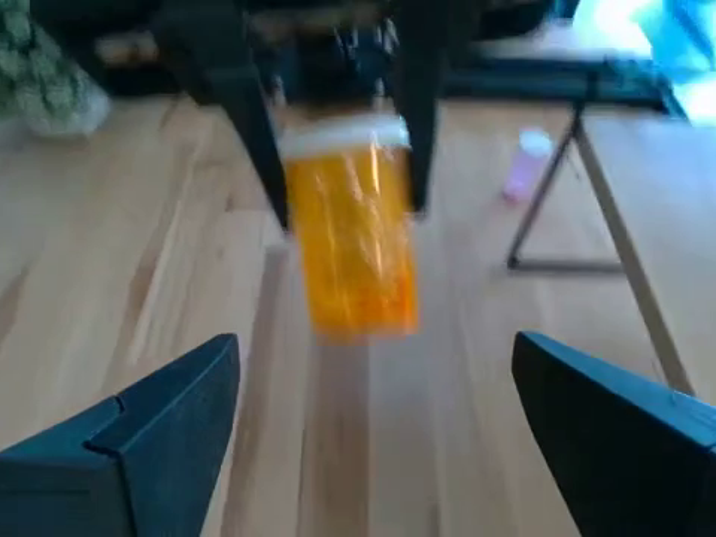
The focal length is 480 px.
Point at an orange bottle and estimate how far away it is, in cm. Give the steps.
Pixel: (343, 155)
Endpoints: (294, 231), (410, 222)
Apparent size = √((410 − 294)² + (231 − 222)²) = 116 px
True size ≈ 4.0 cm
Depth = focal length × true size / apparent size = 480 × 4.0 / 116 = 16.6 cm
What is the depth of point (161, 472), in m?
0.07
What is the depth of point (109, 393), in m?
0.33
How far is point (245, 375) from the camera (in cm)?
34.3
